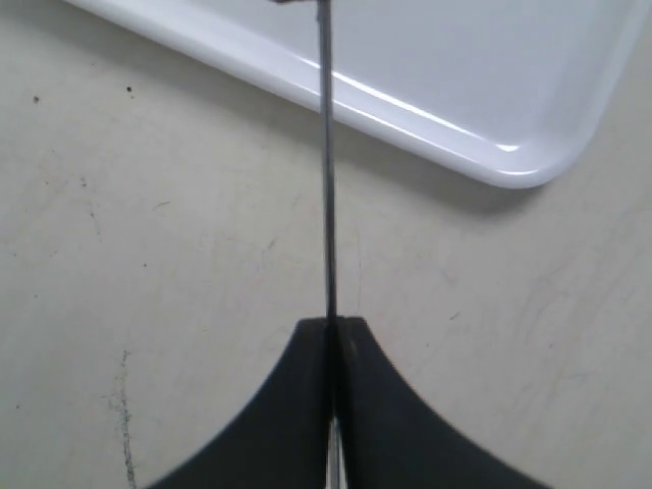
**Question:** Estimate the distance between the camera and the spot at (448, 301).
**Answer:** Approx. 21.3 cm

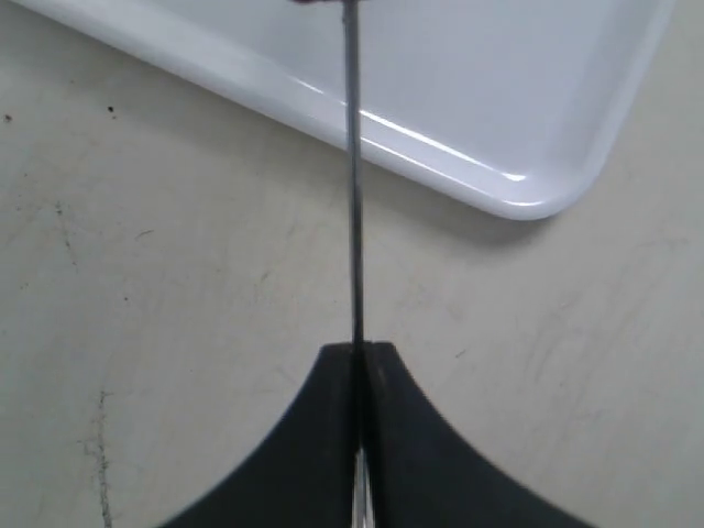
**Question:** Estimate the distance between the camera and the spot at (183, 460).
**Answer:** Approx. 20.8 cm

